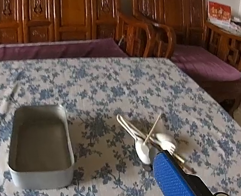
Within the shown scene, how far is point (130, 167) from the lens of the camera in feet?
1.472

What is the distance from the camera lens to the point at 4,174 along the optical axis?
0.370 metres

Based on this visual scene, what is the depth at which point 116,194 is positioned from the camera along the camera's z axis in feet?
1.269

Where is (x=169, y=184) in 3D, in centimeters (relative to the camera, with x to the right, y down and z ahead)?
(2.7, 4.4, 10.6)

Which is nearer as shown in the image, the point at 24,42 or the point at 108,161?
the point at 108,161

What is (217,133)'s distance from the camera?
1.933ft

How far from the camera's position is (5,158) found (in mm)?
405

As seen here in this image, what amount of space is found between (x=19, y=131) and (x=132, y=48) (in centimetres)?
96.7

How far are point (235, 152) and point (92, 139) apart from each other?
39.6cm

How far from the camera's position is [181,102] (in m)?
0.714

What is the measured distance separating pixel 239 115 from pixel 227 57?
0.500 meters

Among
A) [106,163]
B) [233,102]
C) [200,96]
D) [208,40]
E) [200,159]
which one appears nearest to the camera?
[106,163]

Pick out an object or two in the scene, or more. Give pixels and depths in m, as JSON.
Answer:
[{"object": "empty grey metal tin", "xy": [40, 147], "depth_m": 0.452}]

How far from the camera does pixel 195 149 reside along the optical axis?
52.4 cm

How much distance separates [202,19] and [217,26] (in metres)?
0.158

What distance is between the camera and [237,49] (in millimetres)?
1439

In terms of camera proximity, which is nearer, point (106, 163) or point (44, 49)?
point (106, 163)

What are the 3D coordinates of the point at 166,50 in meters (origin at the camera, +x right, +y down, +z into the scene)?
(0.261, -0.253, 1.173)
